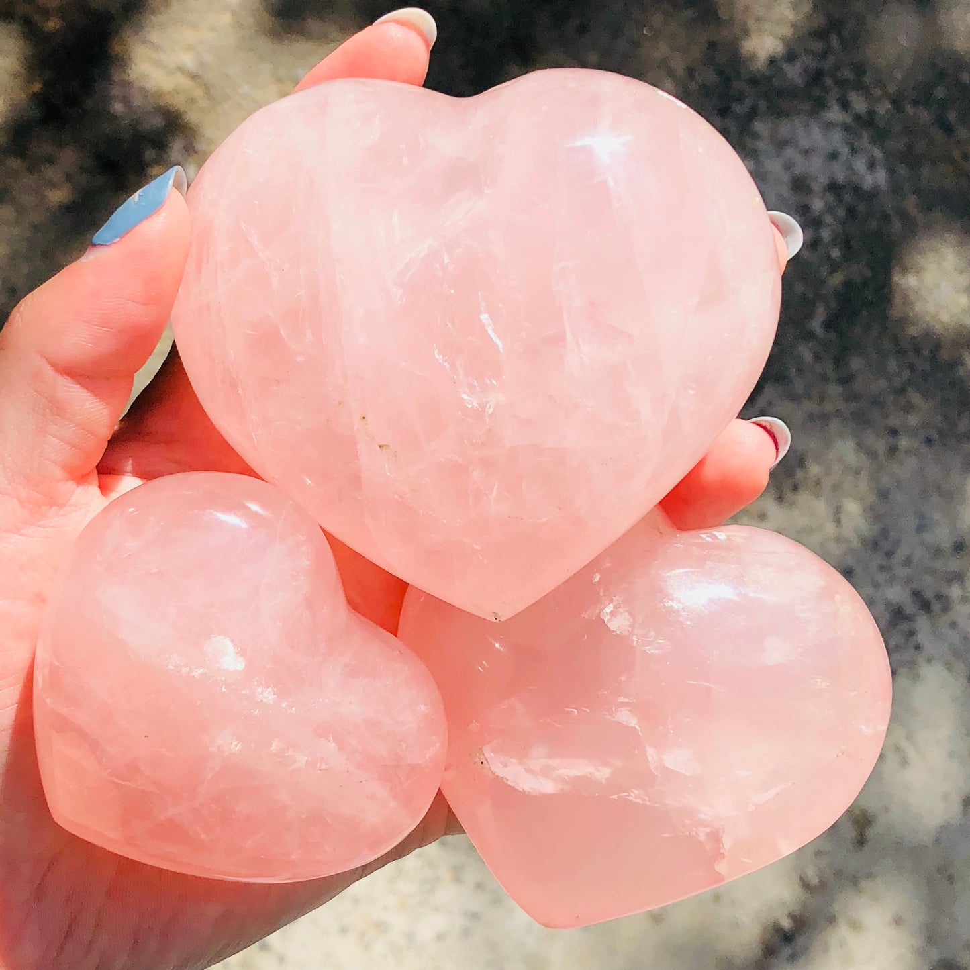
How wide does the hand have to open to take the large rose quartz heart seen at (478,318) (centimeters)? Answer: 9.9
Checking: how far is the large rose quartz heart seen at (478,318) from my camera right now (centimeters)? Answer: 24.3
